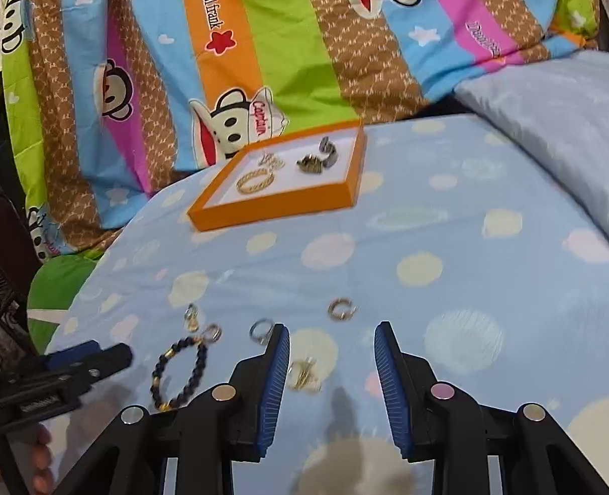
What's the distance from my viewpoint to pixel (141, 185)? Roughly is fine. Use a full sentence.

The distance from the camera to pixel (141, 185) comes out to 72 centimeters.

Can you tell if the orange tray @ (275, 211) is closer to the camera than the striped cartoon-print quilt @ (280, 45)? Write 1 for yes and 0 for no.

1

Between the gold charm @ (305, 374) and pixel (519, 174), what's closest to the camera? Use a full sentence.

Comparing the gold charm @ (305, 374) and pixel (519, 174), the smaller distance from the camera belongs to the gold charm @ (305, 374).

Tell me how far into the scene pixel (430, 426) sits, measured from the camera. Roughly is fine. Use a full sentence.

The range from the camera to pixel (430, 426) is 6 centimeters.

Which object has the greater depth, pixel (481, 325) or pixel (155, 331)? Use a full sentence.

Between pixel (155, 331) and pixel (481, 325), the one that lies farther from the camera is pixel (155, 331).

